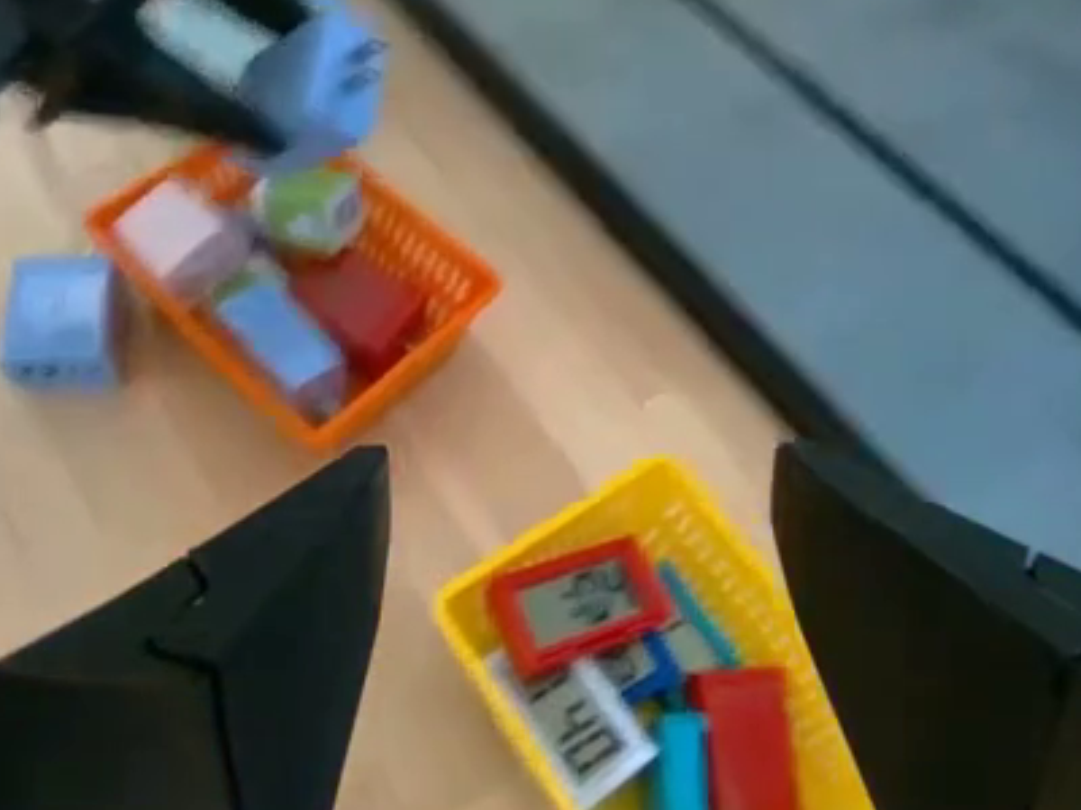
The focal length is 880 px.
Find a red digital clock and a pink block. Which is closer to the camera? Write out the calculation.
Red digital clock: pixel (576, 606), depth ≈ 31.7 cm
Pink block: pixel (185, 236), depth ≈ 37.5 cm
Comparison: 31.7 < 37.5
Closer to the camera: red digital clock
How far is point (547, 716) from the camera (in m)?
0.31
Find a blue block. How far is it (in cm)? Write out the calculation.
Pixel: (60, 314)
Endpoints: (60, 257), (60, 387)
Apparent size = 387 - 257 = 130 px
Actual size ≈ 5.9 cm
Distance from the camera = focal length * actual size / apparent size = 880 * 5.9 / 130 = 39.9 cm
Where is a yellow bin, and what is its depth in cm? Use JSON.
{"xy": [655, 506], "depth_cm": 35.7}
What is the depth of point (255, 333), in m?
0.37
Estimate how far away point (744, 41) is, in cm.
199.0
